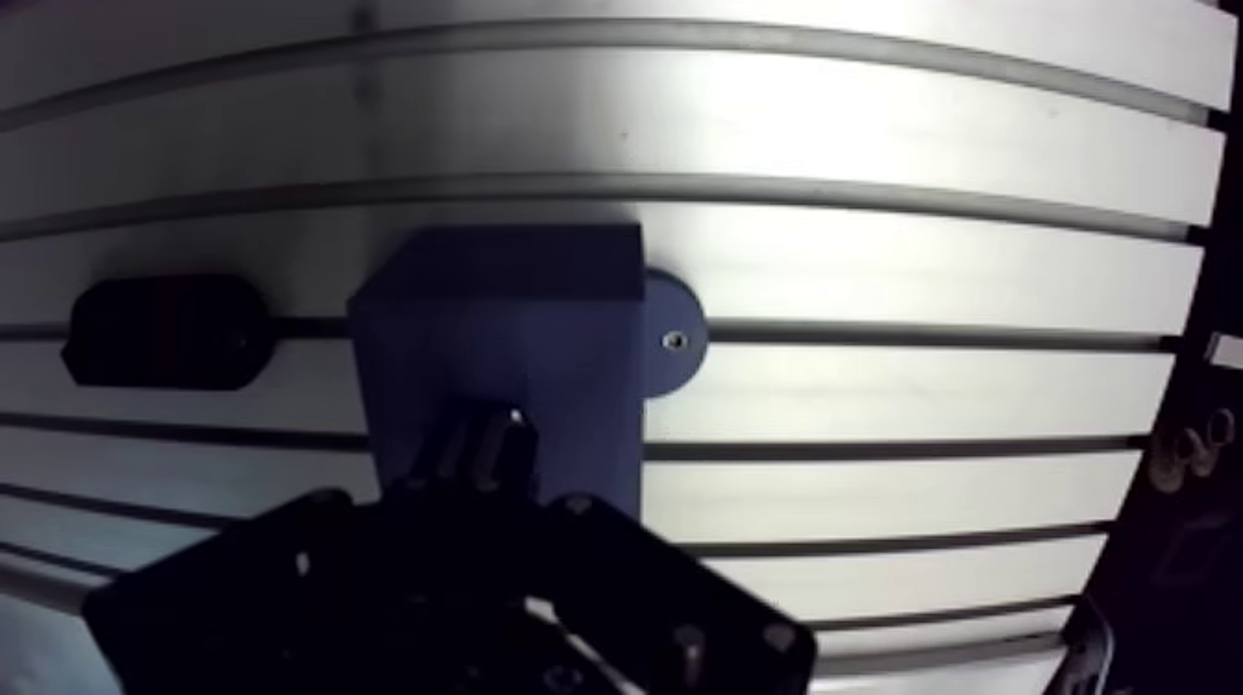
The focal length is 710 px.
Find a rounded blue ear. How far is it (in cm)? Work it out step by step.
Position in the image: (676, 322)
Endpoints: (675, 278), (675, 389)
Span in the image = 389 - 278 = 111 px
True span ≈ 3.9 cm
Depth = focal length · true span / span in the image = 710 · 3.9 / 111 = 24.9 cm
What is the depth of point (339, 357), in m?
0.253
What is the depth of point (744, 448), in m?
0.272
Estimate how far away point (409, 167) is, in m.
0.219
